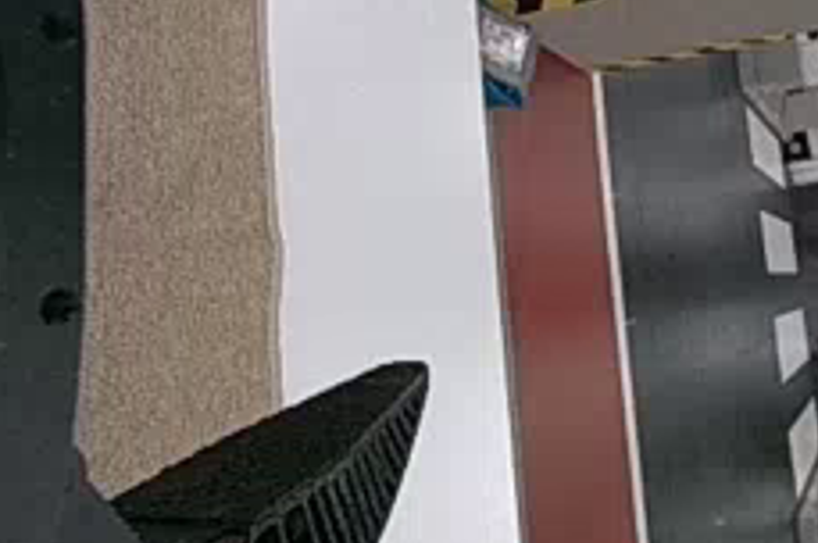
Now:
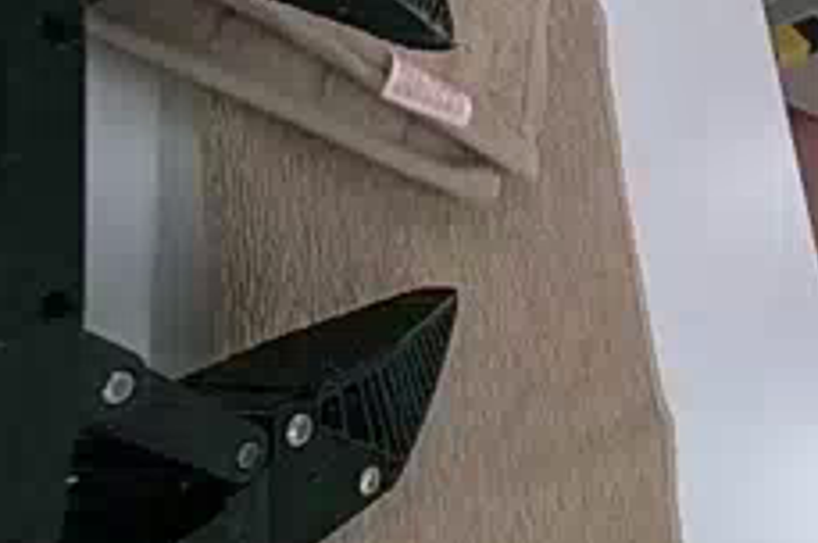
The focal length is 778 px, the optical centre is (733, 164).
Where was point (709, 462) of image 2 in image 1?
[319, 260]
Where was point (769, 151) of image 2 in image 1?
[445, 21]
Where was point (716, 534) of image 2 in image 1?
[316, 321]
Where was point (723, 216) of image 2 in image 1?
[378, 59]
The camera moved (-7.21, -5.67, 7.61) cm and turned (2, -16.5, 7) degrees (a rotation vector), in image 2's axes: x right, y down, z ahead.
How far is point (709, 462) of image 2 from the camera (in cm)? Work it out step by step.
Match in image 1: (319, 260)
Lens distortion: small
Without the rotation = (319, 260) rotated by (-2, 16.5, -7) degrees = (587, 309)
Shift in y = 309 − 462 = -153 px
Pixels from centre = 309 − 164 = 145 px
Depth = (focal length × move down − pixels from centre × move ahead) / shift = (778 × (-5.67) − 145 × 7.61) / (-153) = (-4411.26 − 1103.45) / (-153) = -5514.71 / (-153) = 36.0 cm
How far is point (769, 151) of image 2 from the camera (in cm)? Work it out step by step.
Match in image 1: (445, 21)
Lens distortion: small
Without the rotation = (445, 21) rotated by (-2, 16.5, -7) degrees = (669, 78)
Shift in x = 669 − 769 = -100 px
Pixels from centre = 669 − 733 = -64 px
Depth = (focal length × move right − pixels from centre × move ahead) / shift = (778 × (-7.21) − (-64) × 7.61) / (-100) = (-5609.38 − (-487.04)) / (-100) = -5122.34 / (-100) = 51.2 cm
